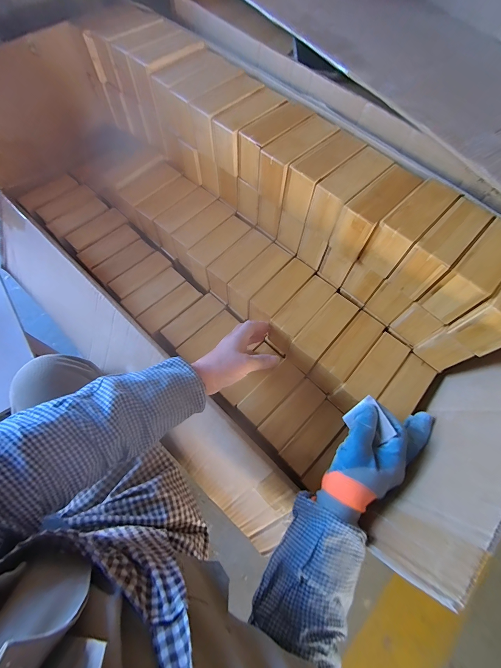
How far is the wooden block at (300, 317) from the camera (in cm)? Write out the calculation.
Endpoints: (323, 280), (273, 344)
Actual size ~ 14.6 cm
Size in the image = sqrt((323 - 273)**2 + (344 - 280)**2) = 81 px
Focal length ~ 290 px
Distance from the camera = focal length * actual size / size in the image = 290 * 14.6 / 81 = 52.3 cm
